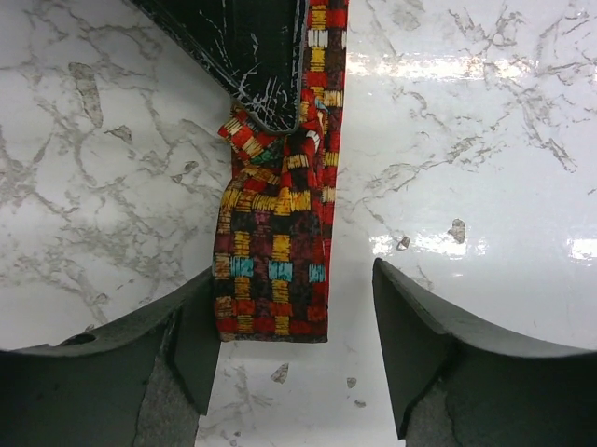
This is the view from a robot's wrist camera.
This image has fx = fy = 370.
How far does the camera sit from the point at (263, 353)?
[A] 10 centimetres
[B] 17 centimetres
B
What's the as-the-crow-flies distance from the point at (193, 180) to the point at (307, 73)?
[A] 6 centimetres
[B] 19 centimetres
[C] 11 centimetres
[D] 32 centimetres
A
Tell me how far into the scene the point at (323, 163) sits, measured from the camera.
[A] 32 centimetres
[B] 15 centimetres
[C] 21 centimetres
[D] 46 centimetres
B
Depth reading at the point at (307, 73)?
[A] 14 centimetres
[B] 28 centimetres
A
Q: distance between the point at (323, 163) and the point at (263, 353)?
[A] 16 centimetres
[B] 5 centimetres
[C] 27 centimetres
[D] 9 centimetres
D
How much distance separates the camera from the point at (193, 180)?
[A] 8 centimetres
[B] 16 centimetres
B
Tell me the distance from the viewpoint to the point at (147, 209).
[A] 35 centimetres
[B] 16 centimetres
[C] 24 centimetres
[D] 53 centimetres
B
I'd like the distance from the camera to the point at (136, 86).
[A] 24 centimetres
[B] 15 centimetres
[C] 9 centimetres
B
